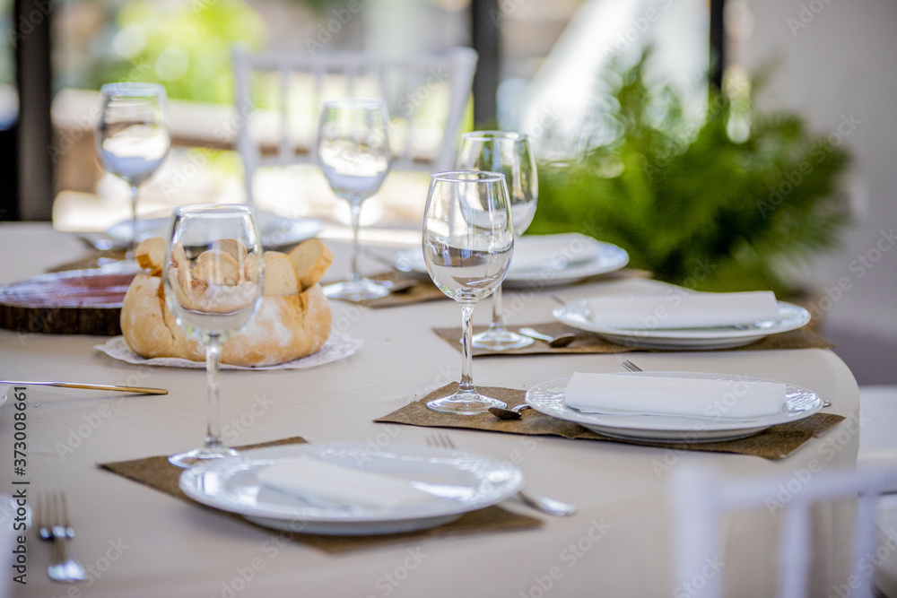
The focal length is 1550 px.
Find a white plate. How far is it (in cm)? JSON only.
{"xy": [390, 460], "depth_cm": 121.5}
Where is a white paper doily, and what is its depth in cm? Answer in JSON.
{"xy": [317, 359], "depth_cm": 156.7}
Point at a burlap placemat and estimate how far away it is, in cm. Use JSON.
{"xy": [569, 429], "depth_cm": 133.4}
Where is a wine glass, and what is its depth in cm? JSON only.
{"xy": [213, 292], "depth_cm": 120.7}
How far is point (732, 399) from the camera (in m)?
1.306
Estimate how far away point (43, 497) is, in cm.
118.7
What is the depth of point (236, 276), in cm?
120.8
